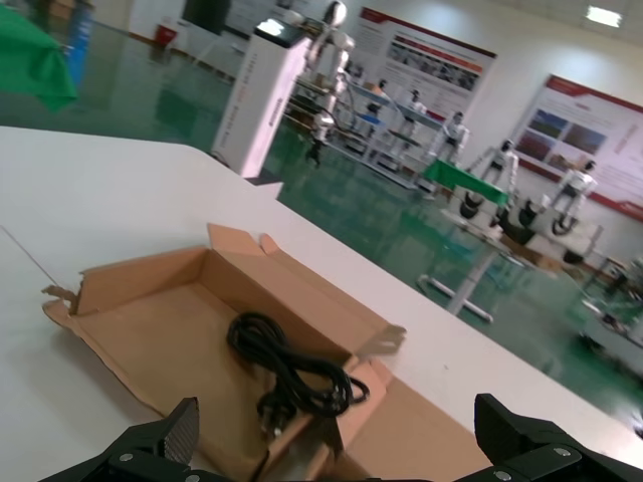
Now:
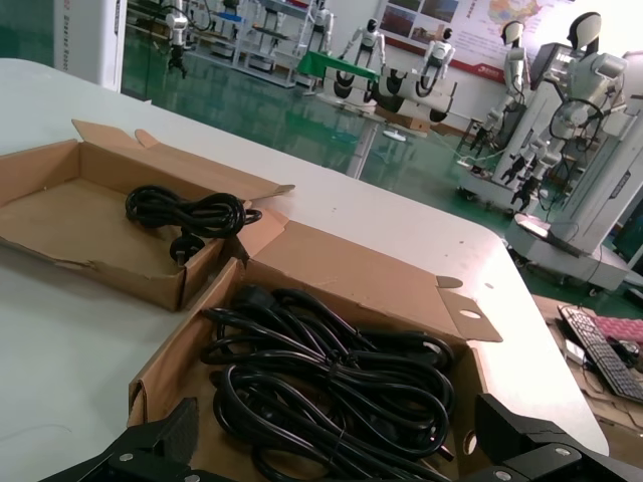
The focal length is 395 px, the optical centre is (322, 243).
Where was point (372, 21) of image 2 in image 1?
[508, 142]
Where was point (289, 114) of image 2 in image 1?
[405, 214]
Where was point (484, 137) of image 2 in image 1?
[623, 283]
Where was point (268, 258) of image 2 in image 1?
[362, 452]
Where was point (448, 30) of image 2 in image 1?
[591, 162]
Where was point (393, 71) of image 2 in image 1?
[528, 203]
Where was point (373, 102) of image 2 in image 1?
[498, 229]
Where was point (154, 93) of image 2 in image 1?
[286, 172]
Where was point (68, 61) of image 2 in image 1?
[226, 141]
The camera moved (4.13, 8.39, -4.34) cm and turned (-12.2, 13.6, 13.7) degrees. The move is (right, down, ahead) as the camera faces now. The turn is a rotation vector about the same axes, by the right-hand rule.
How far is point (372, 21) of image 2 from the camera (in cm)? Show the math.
Match in image 1: (508, 142)
Lens distortion: small
With the camera's turn undone = (508, 142) rotated by (12.2, -13.6, -13.7) degrees = (376, 25)
Parallax in x = 376 - 372 = 4 px, too small to triangulate
Depth by eye ≈ 377.4 cm
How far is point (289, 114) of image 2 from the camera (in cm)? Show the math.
Match in image 1: (405, 214)
Lens distortion: small
With the camera's turn undone = (405, 214) rotated by (12.2, -13.6, -13.7) degrees = (292, 120)
Parallax in y = 120 - 114 = 6 px, too small to triangulate
Depth by eye ≈ 377.4 cm
